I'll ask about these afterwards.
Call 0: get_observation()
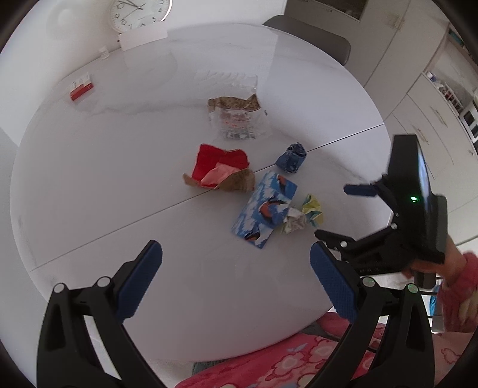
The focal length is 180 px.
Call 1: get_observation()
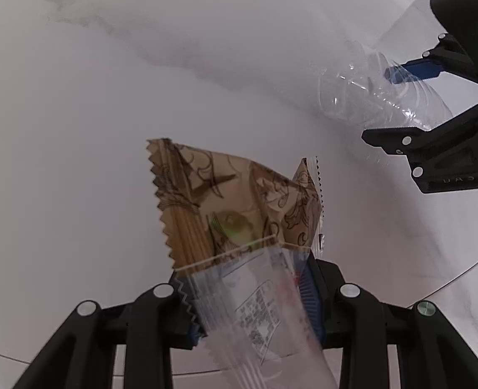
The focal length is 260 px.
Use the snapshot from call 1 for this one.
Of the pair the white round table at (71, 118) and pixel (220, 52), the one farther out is pixel (220, 52).
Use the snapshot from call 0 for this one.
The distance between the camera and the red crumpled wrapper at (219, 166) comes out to 24.6 cm.
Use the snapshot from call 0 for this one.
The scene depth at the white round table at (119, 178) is 25.3 cm.
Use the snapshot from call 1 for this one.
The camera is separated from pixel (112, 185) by 14.6 cm.
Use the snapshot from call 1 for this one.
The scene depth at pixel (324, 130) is 18.6 cm.
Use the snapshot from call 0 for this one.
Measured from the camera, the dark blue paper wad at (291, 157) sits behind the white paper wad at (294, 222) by 3.5 cm.
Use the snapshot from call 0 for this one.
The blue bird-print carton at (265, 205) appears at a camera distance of 21.8 cm.
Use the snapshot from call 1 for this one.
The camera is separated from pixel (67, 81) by 15.1 cm.
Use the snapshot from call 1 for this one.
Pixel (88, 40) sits 16.1 cm from the camera.
